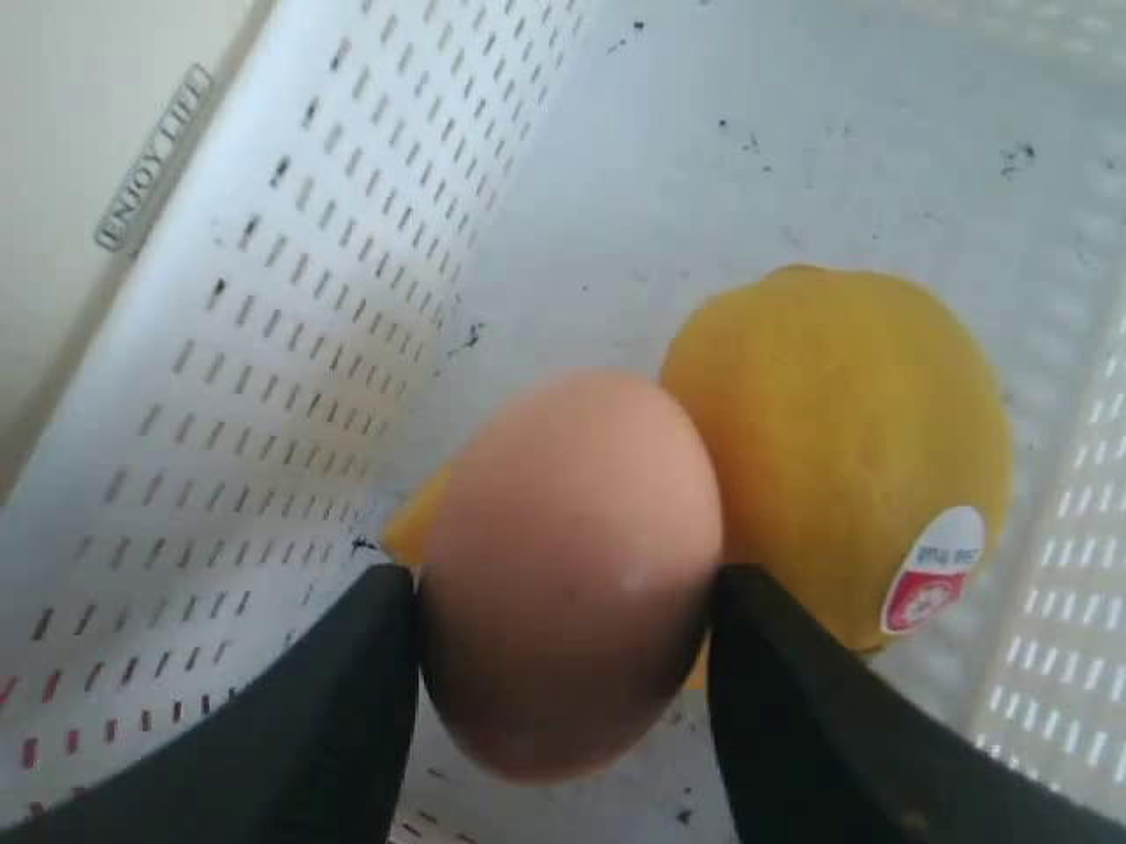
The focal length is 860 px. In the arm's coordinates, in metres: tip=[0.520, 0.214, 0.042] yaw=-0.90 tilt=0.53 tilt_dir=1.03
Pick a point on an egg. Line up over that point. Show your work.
Egg: at (572, 512)
Where the gripper would land: (555, 617)
Error right in the picture ≈ 0.005 m
Error up in the picture ≈ 0.015 m
Picture right, in the arm's axes = (cos(yaw), sin(yaw)) = (cos(-0.90), sin(-0.90)) = (0.622, -0.783)
Picture up, in the arm's axes = (-sin(yaw), cos(yaw)) = (0.783, 0.622)
Move = error right · picture right + error up · picture up = 0.005 · (0.622, -0.783) + 0.015 · (0.783, 0.622) = (0.015, 0.005) m
Goal = tip + move = (0.520, 0.214) + (0.015, 0.005) = (0.535, 0.219) m
Distance to move = √(0.015² + 0.005²) = 0.016 m
Lined up before moving (within 0.02 m)? 0.016 < 0.02, so yes
